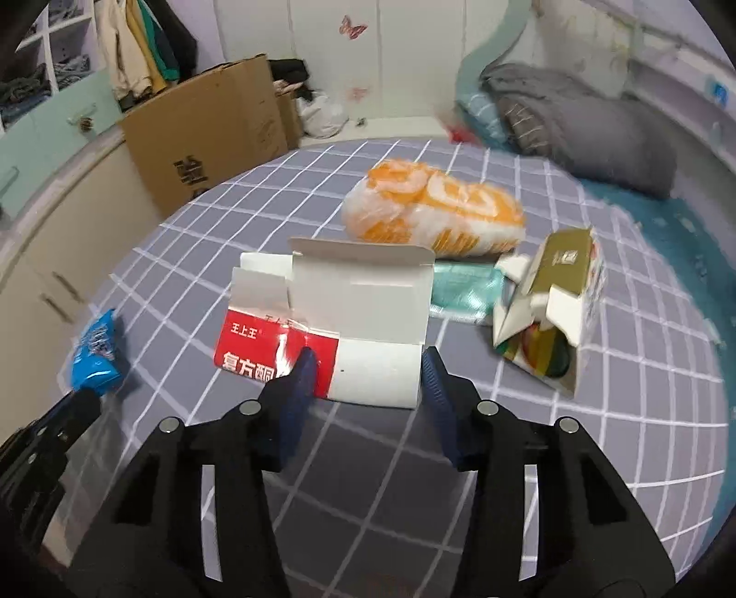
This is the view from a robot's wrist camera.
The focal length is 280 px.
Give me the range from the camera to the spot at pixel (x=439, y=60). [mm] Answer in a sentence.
Relative to the camera, the spot at pixel (x=439, y=60) sits at a depth of 1026 mm.
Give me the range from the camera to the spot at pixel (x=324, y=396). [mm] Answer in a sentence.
Relative to the camera, the spot at pixel (x=324, y=396) sits at a depth of 120 mm.
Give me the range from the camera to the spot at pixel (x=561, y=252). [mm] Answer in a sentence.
Relative to the camera, the spot at pixel (x=561, y=252) sits at a depth of 120 mm.
